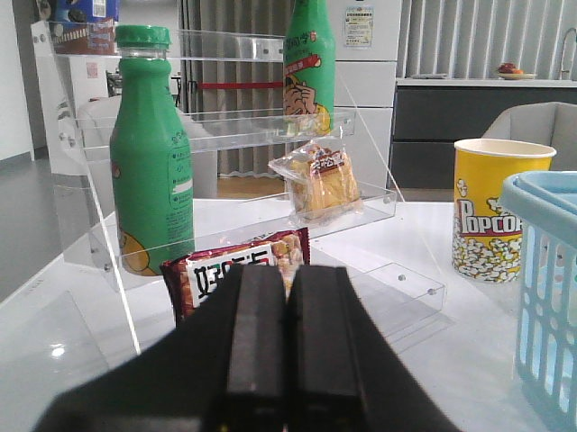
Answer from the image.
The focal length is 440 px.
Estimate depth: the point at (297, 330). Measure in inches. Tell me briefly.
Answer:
Measured from the camera, the point at (297, 330) is 3.3 in away.
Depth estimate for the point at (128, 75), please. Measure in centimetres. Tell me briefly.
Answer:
The point at (128, 75) sits 34.7 cm from the camera.
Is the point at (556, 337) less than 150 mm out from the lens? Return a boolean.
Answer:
false
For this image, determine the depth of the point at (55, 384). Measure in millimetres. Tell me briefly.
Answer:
From the viewpoint of this photo, the point at (55, 384) is 393 mm away.
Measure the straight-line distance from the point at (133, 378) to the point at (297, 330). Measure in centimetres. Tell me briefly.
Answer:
The distance of the point at (133, 378) from the point at (297, 330) is about 3.1 cm.
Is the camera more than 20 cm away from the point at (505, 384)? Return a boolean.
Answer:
true
